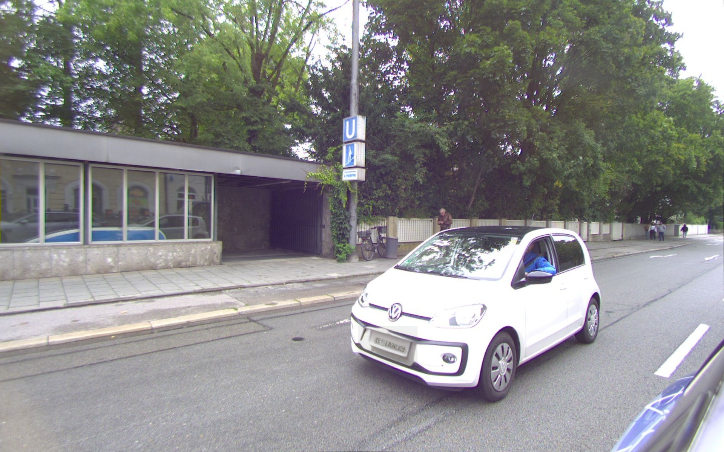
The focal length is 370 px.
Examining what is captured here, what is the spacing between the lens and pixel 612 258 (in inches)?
658

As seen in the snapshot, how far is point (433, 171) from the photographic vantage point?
15.0 metres

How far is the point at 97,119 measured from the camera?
13.1 m

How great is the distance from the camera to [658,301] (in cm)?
730

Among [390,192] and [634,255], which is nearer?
[390,192]

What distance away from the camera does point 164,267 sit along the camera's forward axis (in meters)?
9.32

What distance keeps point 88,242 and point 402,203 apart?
9831 millimetres

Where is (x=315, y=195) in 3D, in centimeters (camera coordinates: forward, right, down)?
(1284, -144, -87)

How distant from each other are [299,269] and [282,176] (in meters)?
2.67

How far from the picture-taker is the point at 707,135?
3575 cm

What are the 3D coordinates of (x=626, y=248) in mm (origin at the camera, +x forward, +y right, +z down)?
(22315, 16039, 1557)

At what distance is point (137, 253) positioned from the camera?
892 cm

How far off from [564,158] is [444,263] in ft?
39.0

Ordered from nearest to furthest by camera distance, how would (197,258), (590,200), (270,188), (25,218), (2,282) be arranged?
(2,282), (197,258), (25,218), (270,188), (590,200)

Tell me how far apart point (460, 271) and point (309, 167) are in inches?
282

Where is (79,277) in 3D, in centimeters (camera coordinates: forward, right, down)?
(789, -585, 114)

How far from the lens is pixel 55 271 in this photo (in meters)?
7.95

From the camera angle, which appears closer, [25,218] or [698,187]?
[25,218]

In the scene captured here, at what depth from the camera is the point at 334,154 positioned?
12.3m

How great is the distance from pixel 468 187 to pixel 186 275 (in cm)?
1274

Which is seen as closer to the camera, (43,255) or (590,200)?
(43,255)

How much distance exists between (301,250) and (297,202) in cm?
170

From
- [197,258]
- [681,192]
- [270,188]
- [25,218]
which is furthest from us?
[681,192]
